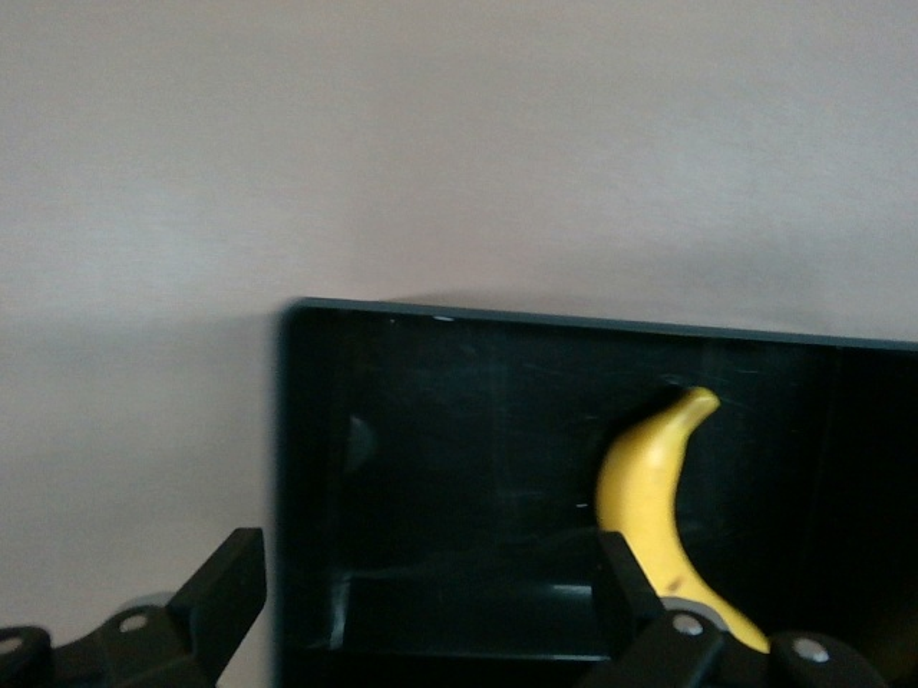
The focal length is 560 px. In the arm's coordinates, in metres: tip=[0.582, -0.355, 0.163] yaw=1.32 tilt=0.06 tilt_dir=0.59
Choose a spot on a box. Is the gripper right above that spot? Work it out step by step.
Box: at (431, 473)
Going straight down, the gripper lands at: (434, 421)
Offset right in the image: about -0.002 m
Offset up in the image: about -0.032 m
Image right, in the arm's axes = (cos(yaw), sin(yaw)) = (cos(1.32), sin(1.32)) = (0.248, 0.969)
Image up, in the arm's axes = (-sin(yaw), cos(yaw)) = (-0.969, 0.248)
Move = offset right * image right + offset up * image up = -0.002 * (0.248, 0.969) + (-0.032) * (-0.969, 0.248) = (0.031, -0.010) m
Goal = tip + move = (0.582, -0.355) + (0.031, -0.010) = (0.613, -0.365) m
Distance to move = sqrt(0.031^2 + (-0.010)^2) = 0.033 m
Lined up (within 0.02 m)? 0.033 >= 0.02, so no
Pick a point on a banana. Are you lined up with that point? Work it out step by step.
Banana: at (661, 503)
Going straight down, the gripper lands at: (434, 421)
Offset right in the image: about 0.124 m
Offset up in the image: about -0.041 m
Image right, in the arm's axes = (cos(yaw), sin(yaw)) = (cos(1.32), sin(1.32)) = (0.248, 0.969)
Image up, in the arm's axes = (-sin(yaw), cos(yaw)) = (-0.969, 0.248)
Move = offset right * image right + offset up * image up = 0.124 * (0.248, 0.969) + (-0.041) * (-0.969, 0.248) = (0.070, 0.110) m
Goal = tip + move = (0.582, -0.355) + (0.070, 0.110) = (0.652, -0.245) m
Distance to move = sqrt(0.070^2 + 0.110^2) = 0.130 m
Lined up (within 0.02 m)? 0.130 >= 0.02, so no
